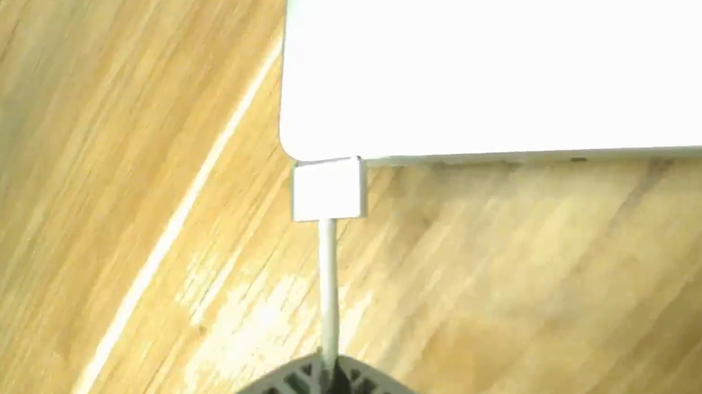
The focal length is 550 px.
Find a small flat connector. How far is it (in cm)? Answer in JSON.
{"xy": [329, 191], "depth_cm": 12.0}
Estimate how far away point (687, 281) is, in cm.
11.4
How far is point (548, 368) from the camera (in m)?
0.127
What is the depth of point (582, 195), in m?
0.126
